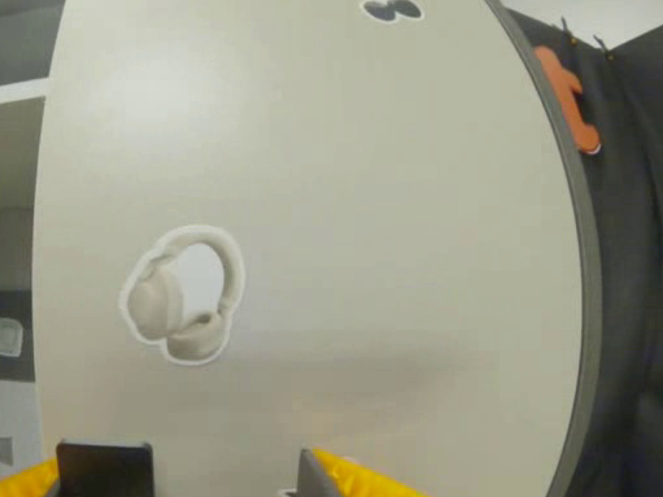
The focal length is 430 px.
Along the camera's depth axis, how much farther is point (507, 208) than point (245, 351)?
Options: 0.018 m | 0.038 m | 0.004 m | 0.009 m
0.038 m
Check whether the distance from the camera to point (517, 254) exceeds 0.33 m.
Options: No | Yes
No
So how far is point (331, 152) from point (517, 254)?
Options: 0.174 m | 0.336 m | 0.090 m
0.090 m
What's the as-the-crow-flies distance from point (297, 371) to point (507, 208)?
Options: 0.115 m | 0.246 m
0.115 m
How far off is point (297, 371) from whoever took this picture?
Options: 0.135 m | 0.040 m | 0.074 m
0.135 m
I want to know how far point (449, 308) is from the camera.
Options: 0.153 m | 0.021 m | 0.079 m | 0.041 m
0.153 m
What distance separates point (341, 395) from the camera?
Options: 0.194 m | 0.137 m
0.137 m
